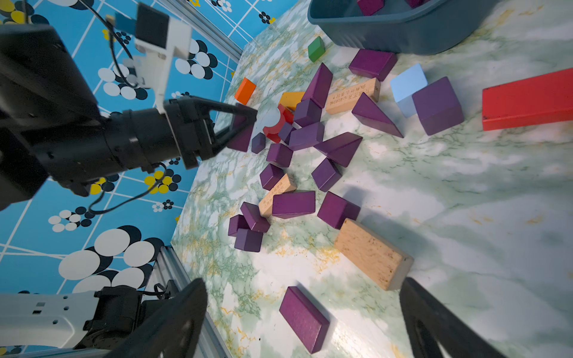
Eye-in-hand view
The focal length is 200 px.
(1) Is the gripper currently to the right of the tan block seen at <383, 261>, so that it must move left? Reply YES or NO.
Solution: NO
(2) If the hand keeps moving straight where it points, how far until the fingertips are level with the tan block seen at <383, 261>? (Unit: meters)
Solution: 0.052 m or so.
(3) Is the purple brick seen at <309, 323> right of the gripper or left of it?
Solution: Hmm, right.
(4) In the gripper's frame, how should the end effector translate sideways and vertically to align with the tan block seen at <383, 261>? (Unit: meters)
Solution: Shift 0.067 m right and 0.041 m down.
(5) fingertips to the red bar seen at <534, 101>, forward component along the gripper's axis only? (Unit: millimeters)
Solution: 87 mm.
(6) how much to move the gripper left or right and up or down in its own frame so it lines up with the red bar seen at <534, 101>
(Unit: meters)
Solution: Move 0.166 m right and 0.069 m up.
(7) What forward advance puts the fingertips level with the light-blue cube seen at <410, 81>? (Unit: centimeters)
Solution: 15.0 cm.
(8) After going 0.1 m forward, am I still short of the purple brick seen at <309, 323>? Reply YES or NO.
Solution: NO
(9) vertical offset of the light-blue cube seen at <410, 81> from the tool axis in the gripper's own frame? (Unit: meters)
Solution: Shift 0.077 m up.
